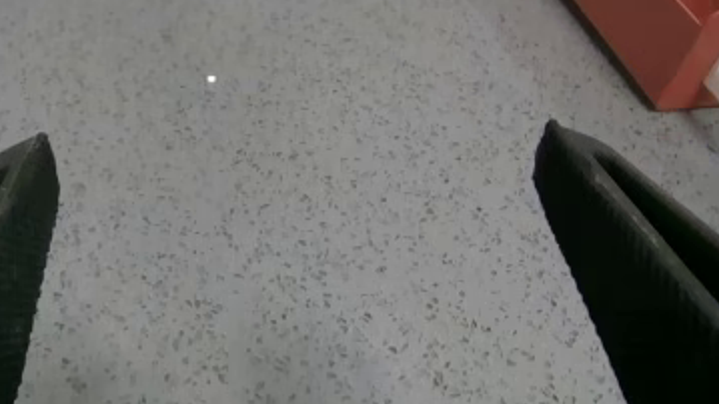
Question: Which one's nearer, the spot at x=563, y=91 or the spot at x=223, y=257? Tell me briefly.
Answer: That would be the spot at x=223, y=257.

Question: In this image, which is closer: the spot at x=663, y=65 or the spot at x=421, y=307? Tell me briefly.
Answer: The spot at x=421, y=307, it seems.

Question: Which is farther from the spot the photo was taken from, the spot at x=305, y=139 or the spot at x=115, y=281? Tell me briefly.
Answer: The spot at x=305, y=139 lies farther out.

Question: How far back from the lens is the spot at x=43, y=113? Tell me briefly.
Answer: Around 36.3 centimeters.

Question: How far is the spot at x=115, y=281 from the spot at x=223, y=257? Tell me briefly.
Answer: About 5.3 centimeters apart.

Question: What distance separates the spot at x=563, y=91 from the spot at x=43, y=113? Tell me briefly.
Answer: About 32.3 centimeters.

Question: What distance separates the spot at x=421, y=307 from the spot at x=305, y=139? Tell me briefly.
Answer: They're about 12.2 centimeters apart.

